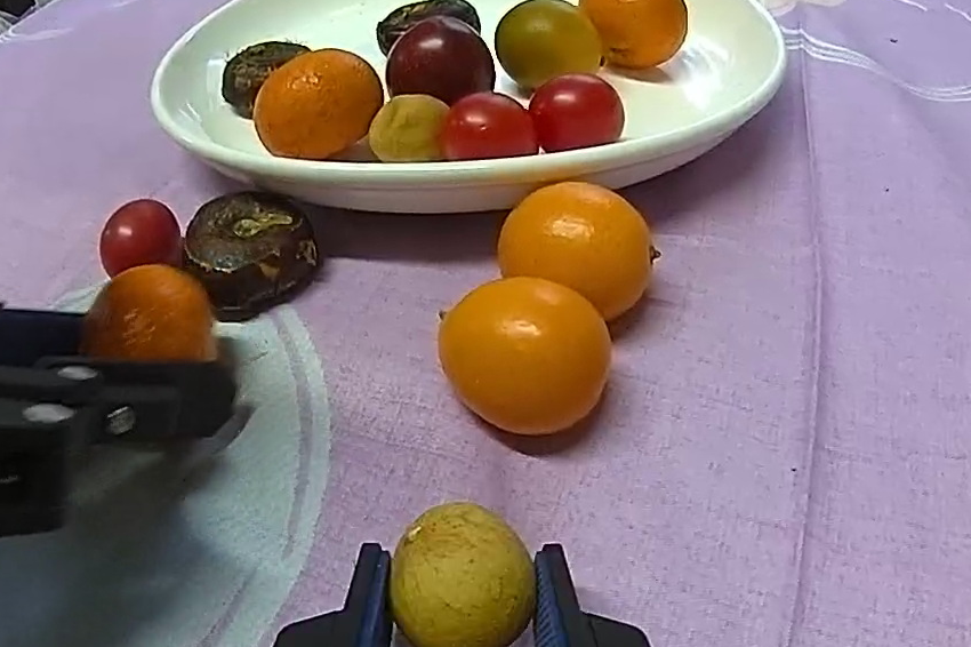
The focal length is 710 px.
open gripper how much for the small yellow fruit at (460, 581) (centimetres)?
2.6
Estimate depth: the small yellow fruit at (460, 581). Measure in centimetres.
10.8
